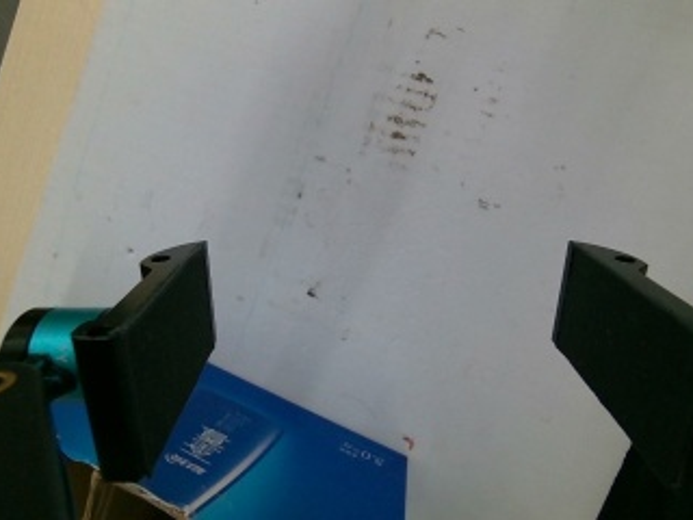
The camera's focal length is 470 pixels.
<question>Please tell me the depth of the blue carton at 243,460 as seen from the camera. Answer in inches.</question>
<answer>10.6</answer>
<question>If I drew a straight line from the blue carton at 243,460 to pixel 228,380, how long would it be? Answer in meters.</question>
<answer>0.101</answer>
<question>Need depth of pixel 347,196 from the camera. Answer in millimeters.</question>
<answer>358</answer>
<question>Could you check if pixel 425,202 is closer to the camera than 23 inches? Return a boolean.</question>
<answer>true</answer>
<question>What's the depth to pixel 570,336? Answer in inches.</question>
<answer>3.9</answer>
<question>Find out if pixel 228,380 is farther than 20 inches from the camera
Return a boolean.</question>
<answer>false</answer>
